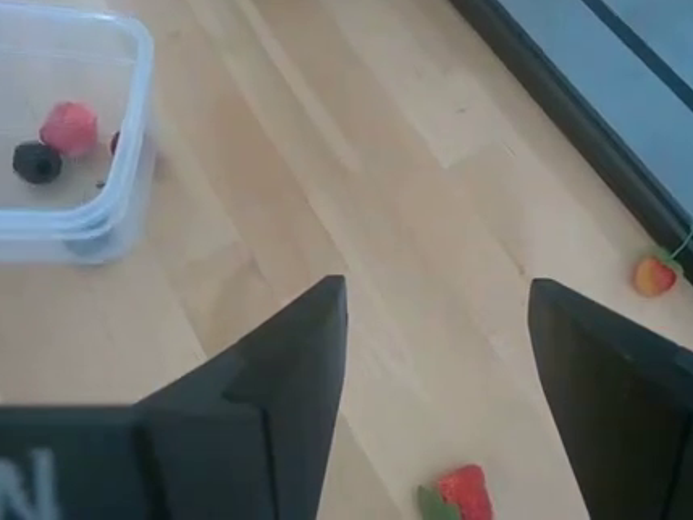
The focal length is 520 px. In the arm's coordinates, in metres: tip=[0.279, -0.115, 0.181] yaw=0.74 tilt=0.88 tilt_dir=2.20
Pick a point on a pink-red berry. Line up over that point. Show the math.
Pink-red berry: at (70, 126)
Going straight down, the gripper lands at: (357, 443)
Gap right in the image ≈ -0.178 m
Gap up in the image ≈ 0.164 m
Image right, in the arm's axes = (cos(yaw), sin(yaw)) = (cos(0.74), sin(0.74)) = (0.738, 0.674)
Image up, in the arm's axes = (-sin(yaw), cos(yaw)) = (-0.674, 0.738)
Move = gap right × image right + gap up × image up = -0.178 × (0.738, 0.674) + 0.164 × (-0.674, 0.738) = (-0.242, 0.001) m
Target = tip + move = (0.279, -0.115) + (-0.242, 0.001) = (0.037, -0.114) m
Distance to move = √((-0.242)² + 0.001²) = 0.242 m
Lined up before the move (within 0.02 m)? 0.242 ≥ 0.02, so no
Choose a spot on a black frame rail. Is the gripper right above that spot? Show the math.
Black frame rail: at (630, 167)
Going straight down, the gripper lands at: (357, 443)
Gap right in the image ≈ 0.180 m
Gap up in the image ≈ 0.179 m
Image right, in the arm's axes = (cos(yaw), sin(yaw)) = (cos(0.74), sin(0.74)) = (0.738, 0.674)
Image up, in the arm's axes = (-sin(yaw), cos(yaw)) = (-0.674, 0.738)
Move = gap right × image right + gap up × image up = 0.180 × (0.738, 0.674) + 0.179 × (-0.674, 0.738) = (0.012, 0.253) m
Target = tip + move = (0.279, -0.115) + (0.012, 0.253) = (0.291, 0.138) m
Distance to move = √(0.012² + 0.253²) = 0.253 m
Lined up (within 0.02 m)? 0.253 ≥ 0.02, so no
